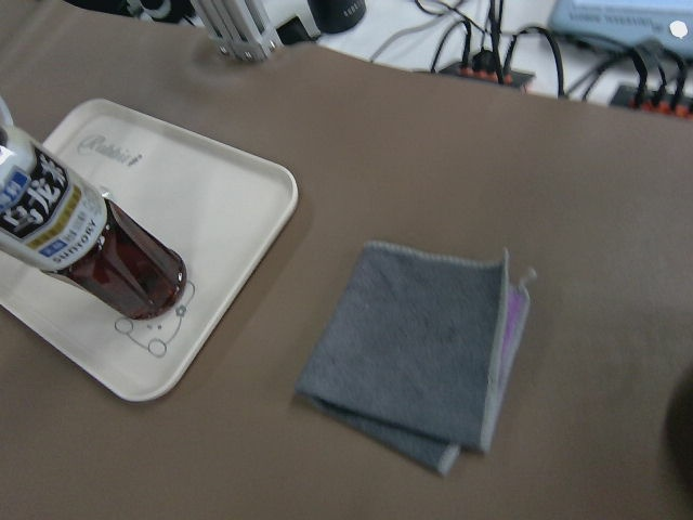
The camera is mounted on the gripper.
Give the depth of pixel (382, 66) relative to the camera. 46.4 centimetres
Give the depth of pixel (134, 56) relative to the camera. 57.1 centimetres
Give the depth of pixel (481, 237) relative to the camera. 36.2 centimetres
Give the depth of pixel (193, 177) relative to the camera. 46.1 centimetres
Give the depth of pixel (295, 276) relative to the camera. 38.8 centimetres
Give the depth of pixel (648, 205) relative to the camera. 34.1 centimetres
